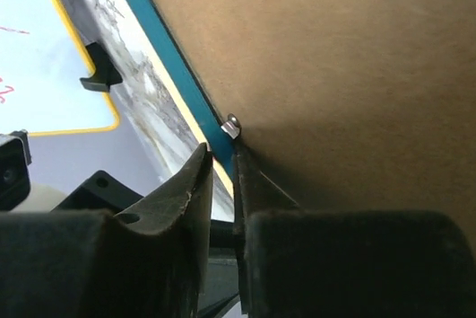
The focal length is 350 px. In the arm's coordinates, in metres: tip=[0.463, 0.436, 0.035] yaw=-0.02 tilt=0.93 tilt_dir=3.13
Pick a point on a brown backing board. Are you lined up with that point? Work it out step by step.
Brown backing board: at (350, 19)
Spot straight below the gripper: (229, 151)
Error right in the image ≈ 0.041 m
Error up in the image ≈ 0.090 m
Image right, in the arm's axes = (cos(yaw), sin(yaw)) = (cos(-0.02), sin(-0.02)) = (1.000, -0.020)
Image up, in the arm's axes = (-sin(yaw), cos(yaw)) = (0.020, 1.000)
Move = error right × image right + error up × image up = 0.041 × (1.000, -0.020) + 0.090 × (0.020, 1.000) = (0.043, 0.089) m
Goal = tip + move = (0.463, 0.436) + (0.043, 0.089) = (0.506, 0.525) m
Distance to move = √(0.043² + 0.089²) = 0.099 m
Lined up (within 0.02 m)? 0.099 ≥ 0.02, so no
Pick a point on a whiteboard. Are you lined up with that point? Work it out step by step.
Whiteboard: at (20, 58)
Spot straight below the gripper: (229, 151)
Error right in the image ≈ -0.266 m
Error up in the image ≈ -0.099 m (measured in the arm's xy plane; from this camera angle, the point appears above the landing spot)
Image right, in the arm's axes = (cos(yaw), sin(yaw)) = (cos(-0.02), sin(-0.02)) = (1.000, -0.020)
Image up, in the arm's axes = (-sin(yaw), cos(yaw)) = (0.020, 1.000)
Move = error right × image right + error up × image up = -0.266 × (1.000, -0.020) + (-0.099) × (0.020, 1.000) = (-0.268, -0.094) m
Goal = tip + move = (0.463, 0.436) + (-0.268, -0.094) = (0.195, 0.342) m
Distance to move = √((-0.268)² + (-0.094)²) = 0.284 m
Lined up (within 0.02 m)? 0.284 ≥ 0.02, so no
